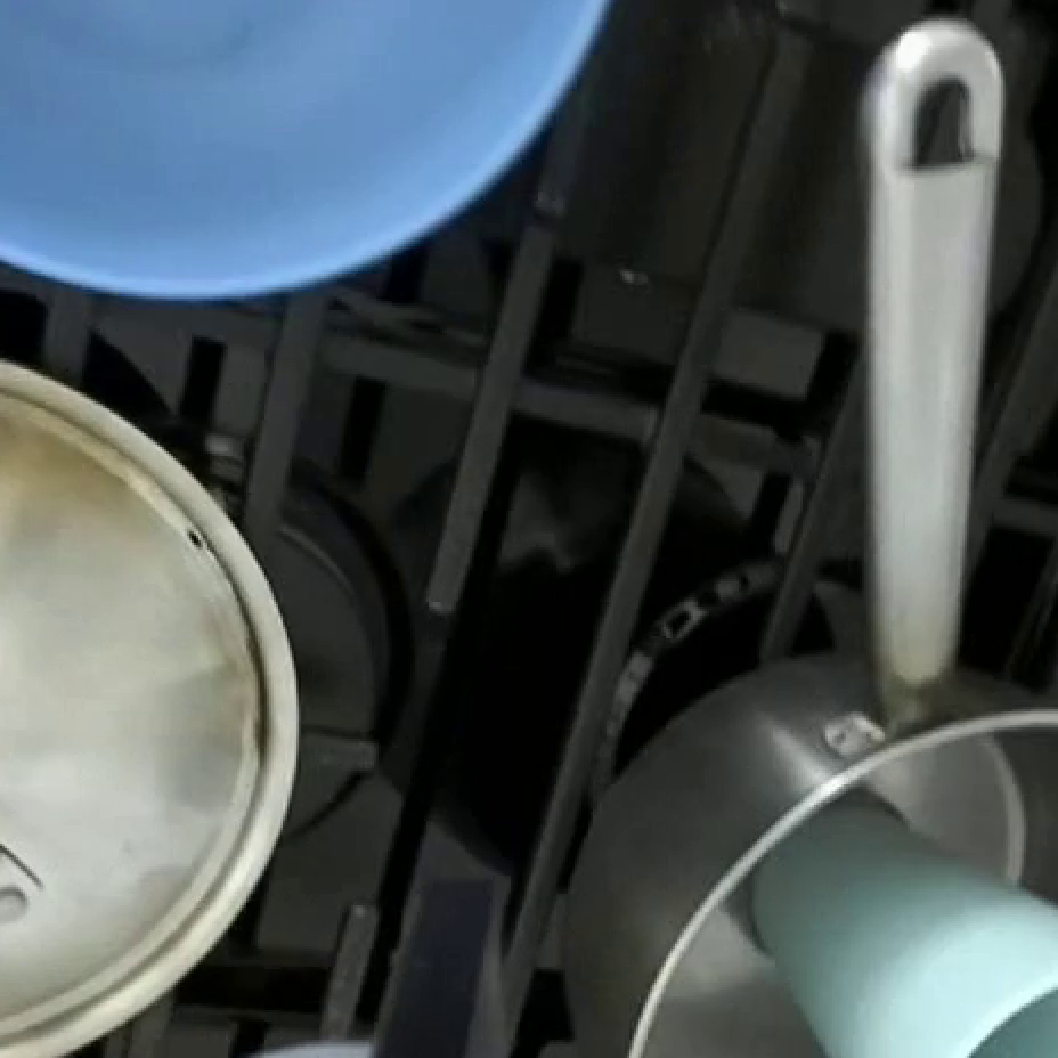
Check the length of the pot handle near <931, 368>.
5.8 inches
would the pot handle near <931, 368> be more than 0.41 inches across
(Y/N)
Y
How far is the cup near <924, 983> away from the pot handle near <931, 368>?
5.9 inches
Is the pot handle near <931, 368> or is the cup near <924, 983> the farther one from the camera?
the cup
